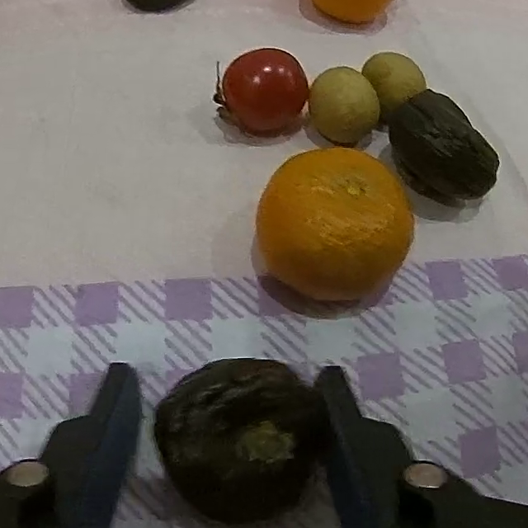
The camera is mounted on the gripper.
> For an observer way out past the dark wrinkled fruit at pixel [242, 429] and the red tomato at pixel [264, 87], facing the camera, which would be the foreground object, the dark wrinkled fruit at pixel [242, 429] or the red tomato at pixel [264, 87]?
The red tomato.
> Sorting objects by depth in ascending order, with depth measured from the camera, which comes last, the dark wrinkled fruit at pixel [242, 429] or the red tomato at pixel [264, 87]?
The red tomato.
